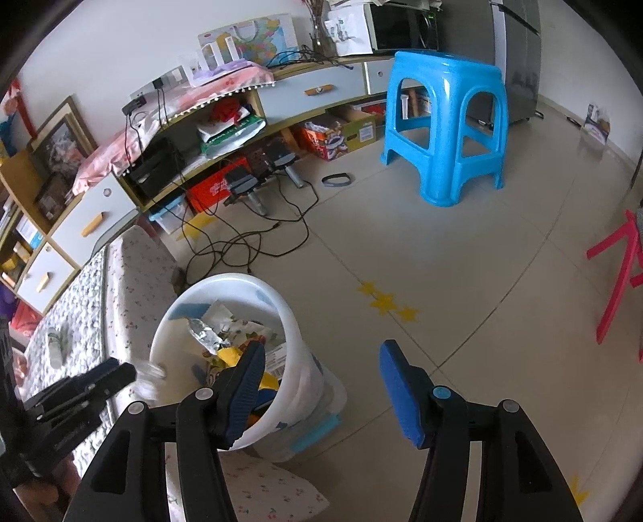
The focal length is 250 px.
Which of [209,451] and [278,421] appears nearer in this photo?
[209,451]

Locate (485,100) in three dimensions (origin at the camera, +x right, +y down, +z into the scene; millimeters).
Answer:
(898, -1006, 865)

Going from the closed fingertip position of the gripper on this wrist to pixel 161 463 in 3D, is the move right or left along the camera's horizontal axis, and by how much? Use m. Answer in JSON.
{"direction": "left", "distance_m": 0.055}

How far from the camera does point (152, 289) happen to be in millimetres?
379

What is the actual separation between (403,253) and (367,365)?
0.30 metres

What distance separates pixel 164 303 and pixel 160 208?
1.983ft

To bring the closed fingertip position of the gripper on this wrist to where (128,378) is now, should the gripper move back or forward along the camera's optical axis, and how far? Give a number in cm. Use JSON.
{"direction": "forward", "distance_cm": 1.9}

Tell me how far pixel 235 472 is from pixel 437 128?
83.9 centimetres

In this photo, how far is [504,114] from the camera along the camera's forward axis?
0.49m

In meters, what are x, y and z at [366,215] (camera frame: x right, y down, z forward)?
(0.131, -0.200, 0.716)

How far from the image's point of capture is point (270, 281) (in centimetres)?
64.5

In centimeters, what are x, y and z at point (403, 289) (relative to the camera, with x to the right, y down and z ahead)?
(19.1, 1.6, 56.5)

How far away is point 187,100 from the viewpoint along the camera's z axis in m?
0.57

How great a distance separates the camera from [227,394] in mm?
75

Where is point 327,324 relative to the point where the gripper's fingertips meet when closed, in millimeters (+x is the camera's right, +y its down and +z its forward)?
(9, 58, 423)

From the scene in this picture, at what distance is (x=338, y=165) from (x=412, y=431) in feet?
3.19

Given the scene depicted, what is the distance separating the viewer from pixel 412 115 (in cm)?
106.9

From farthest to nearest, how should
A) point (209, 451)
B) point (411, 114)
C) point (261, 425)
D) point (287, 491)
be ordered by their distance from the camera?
point (411, 114), point (287, 491), point (261, 425), point (209, 451)

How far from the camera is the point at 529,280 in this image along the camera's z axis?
49.9 cm

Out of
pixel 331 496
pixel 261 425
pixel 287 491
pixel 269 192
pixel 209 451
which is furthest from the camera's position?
pixel 269 192

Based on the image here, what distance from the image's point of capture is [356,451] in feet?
1.30

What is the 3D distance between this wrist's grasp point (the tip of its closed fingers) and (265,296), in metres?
0.14

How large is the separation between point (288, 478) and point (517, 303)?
0.62 m

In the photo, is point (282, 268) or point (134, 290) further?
point (282, 268)

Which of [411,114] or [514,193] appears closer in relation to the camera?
[514,193]

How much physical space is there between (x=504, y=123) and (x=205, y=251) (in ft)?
3.61

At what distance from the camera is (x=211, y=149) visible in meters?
0.70
